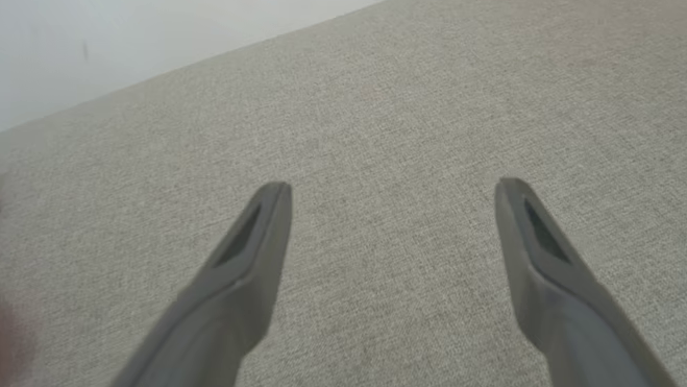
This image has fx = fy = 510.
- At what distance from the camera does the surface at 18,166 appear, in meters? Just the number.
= 0.362
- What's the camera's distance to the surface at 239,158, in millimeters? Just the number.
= 288
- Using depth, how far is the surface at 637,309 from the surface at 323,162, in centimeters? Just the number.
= 15.9
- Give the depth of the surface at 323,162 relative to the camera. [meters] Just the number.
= 0.264
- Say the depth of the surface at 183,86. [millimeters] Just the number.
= 398
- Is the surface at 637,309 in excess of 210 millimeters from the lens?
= no
